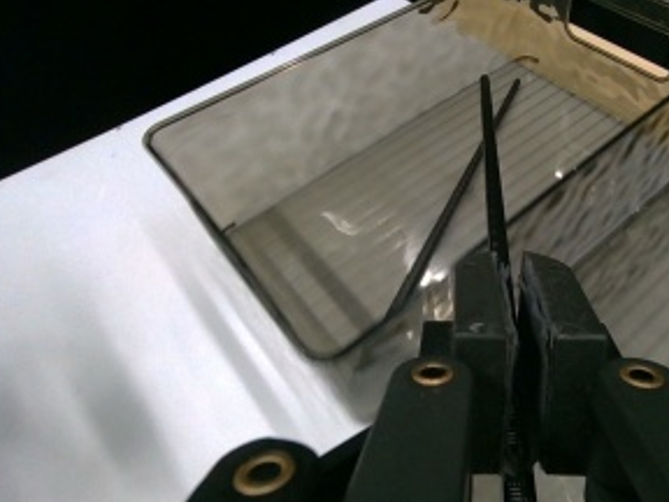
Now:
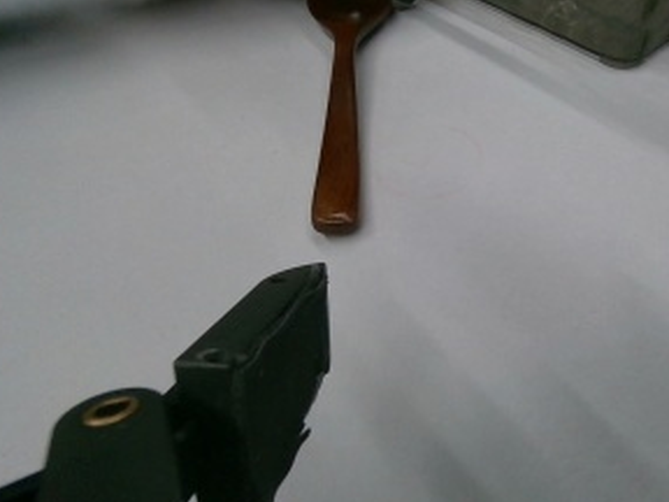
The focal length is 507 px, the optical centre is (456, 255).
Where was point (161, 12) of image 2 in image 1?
out of view
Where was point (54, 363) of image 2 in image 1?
out of view
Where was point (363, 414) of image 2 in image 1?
out of view
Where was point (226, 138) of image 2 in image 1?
out of view
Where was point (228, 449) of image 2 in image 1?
on the gripper
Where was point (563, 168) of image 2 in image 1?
out of view
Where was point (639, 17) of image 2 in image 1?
out of view
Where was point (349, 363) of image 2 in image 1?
out of view
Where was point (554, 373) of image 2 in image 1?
out of view
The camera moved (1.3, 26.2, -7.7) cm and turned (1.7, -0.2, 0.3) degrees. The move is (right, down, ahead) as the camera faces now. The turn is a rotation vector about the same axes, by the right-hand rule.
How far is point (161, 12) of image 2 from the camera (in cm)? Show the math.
Same point in image 1: out of view, so can't triangulate
Depth ≈ 27.4 cm
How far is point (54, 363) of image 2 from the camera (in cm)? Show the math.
Same point in image 1: out of view, so can't triangulate
Depth ≈ 14.4 cm
